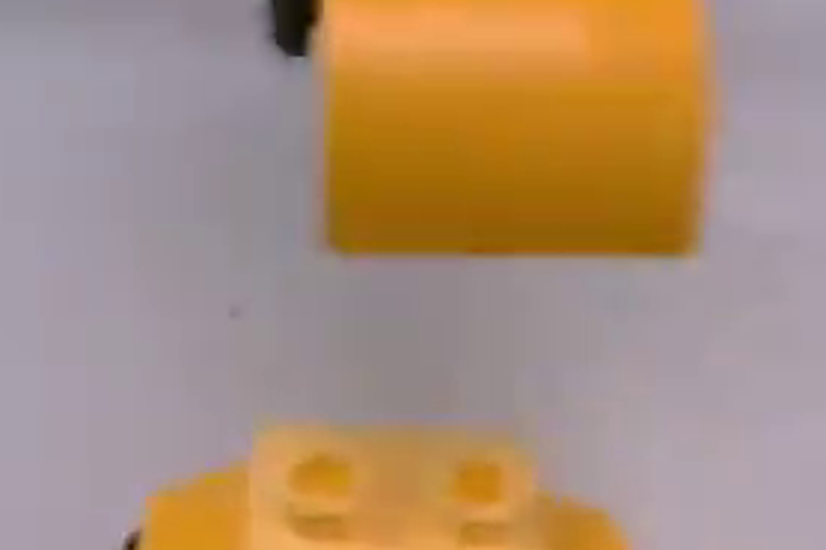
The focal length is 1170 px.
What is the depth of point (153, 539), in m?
0.13
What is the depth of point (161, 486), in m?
0.18
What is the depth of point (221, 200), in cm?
23.4
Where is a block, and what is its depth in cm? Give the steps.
Position in the image: (506, 87)
Opposite edges: (319, 28), (702, 28)
Size in pixels = 702 - 319 = 383 px
Physical size ≈ 3.1 cm
Distance from the camera = focal length * physical size / size in pixels = 1170 * 3.1 / 383 = 9.5 cm
